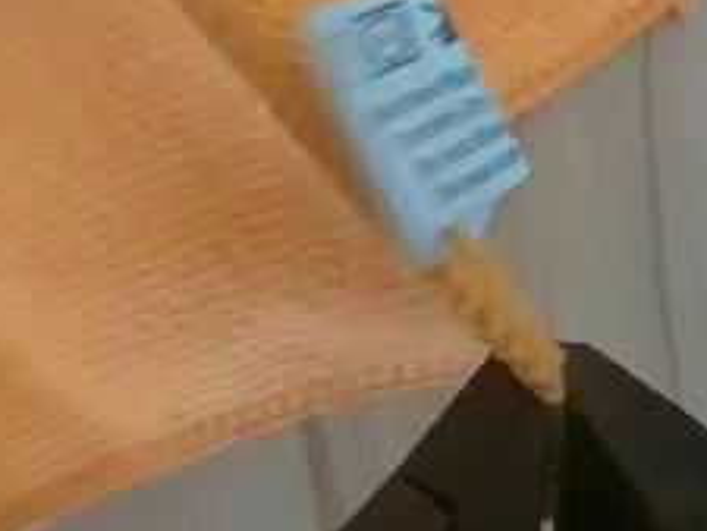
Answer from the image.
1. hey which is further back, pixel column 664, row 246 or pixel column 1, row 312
pixel column 664, row 246
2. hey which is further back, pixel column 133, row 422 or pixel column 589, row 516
pixel column 133, row 422
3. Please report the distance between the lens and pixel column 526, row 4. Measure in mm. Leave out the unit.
174
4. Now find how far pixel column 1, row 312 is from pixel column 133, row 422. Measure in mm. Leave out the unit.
26
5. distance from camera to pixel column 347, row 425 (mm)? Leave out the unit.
178
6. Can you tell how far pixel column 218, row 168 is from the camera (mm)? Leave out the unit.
155
